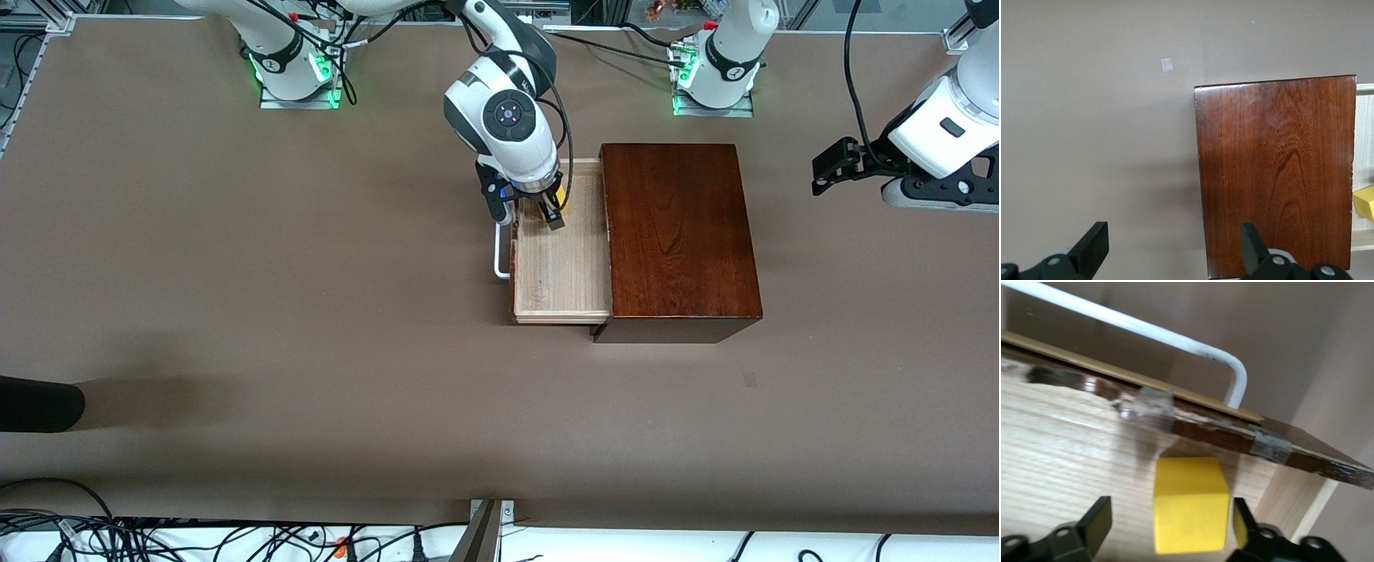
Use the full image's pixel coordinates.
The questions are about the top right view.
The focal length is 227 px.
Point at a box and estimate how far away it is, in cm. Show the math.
Pixel: (1274, 175)
Opposite edges: (1200, 182), (1352, 172)
Size in the image = sqrt((1352 - 1200)^2 + (182 - 172)^2) = 152 px
Actual size: about 25.3 cm
Depth = focal length * actual size / size in the image = 227 * 25.3 / 152 = 37.8 cm
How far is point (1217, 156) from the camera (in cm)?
37.0
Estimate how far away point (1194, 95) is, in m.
0.357
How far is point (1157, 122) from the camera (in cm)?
57.3
